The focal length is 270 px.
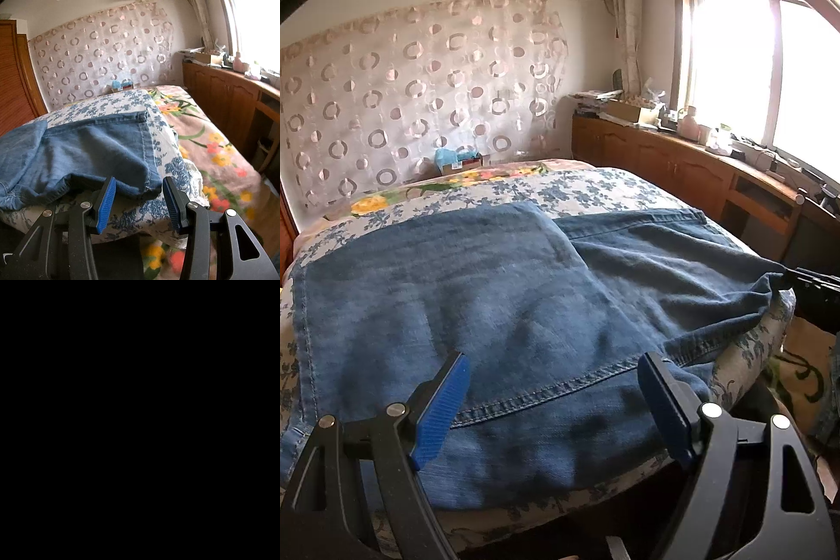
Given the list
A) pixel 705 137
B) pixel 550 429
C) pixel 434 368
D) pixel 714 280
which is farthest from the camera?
pixel 705 137

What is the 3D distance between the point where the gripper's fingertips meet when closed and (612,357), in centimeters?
4.8

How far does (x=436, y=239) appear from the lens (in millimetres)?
223

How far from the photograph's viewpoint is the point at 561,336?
17.6 centimetres

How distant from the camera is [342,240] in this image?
12.08 inches

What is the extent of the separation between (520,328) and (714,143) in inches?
61.84

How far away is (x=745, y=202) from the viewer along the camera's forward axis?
104.1 centimetres

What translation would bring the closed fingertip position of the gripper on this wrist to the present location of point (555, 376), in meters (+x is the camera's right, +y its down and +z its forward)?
(0.001, 0.017, 0.020)

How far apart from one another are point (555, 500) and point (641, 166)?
5.800 feet

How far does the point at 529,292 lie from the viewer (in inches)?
8.11

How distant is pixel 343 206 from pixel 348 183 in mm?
742

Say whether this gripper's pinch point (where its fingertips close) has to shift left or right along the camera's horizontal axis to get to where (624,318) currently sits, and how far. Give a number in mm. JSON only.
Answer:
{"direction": "right", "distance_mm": 51}

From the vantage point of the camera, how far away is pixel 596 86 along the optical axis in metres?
1.845

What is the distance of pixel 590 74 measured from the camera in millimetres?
1764

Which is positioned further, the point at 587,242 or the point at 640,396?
the point at 587,242

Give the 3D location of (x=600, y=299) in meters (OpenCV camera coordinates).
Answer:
(0.032, 0.016, 0.211)

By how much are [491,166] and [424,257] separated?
4.343 feet

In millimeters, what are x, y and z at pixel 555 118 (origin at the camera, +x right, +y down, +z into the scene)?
(-30, -1312, 1891)

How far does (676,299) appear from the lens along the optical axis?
0.781ft

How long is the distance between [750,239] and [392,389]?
64.56 inches

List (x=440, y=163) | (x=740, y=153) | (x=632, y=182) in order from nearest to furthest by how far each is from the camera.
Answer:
1. (x=632, y=182)
2. (x=740, y=153)
3. (x=440, y=163)

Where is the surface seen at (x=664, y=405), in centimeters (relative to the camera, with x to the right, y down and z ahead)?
(3.6, 4.3, 8.0)

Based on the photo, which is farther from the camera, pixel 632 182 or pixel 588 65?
pixel 588 65

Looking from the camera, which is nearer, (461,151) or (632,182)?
(632,182)

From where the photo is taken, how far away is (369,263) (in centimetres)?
18.9

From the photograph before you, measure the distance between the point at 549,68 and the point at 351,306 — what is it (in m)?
2.195

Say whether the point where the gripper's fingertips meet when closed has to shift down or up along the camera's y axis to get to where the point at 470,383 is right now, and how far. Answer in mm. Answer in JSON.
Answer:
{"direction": "down", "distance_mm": 22}
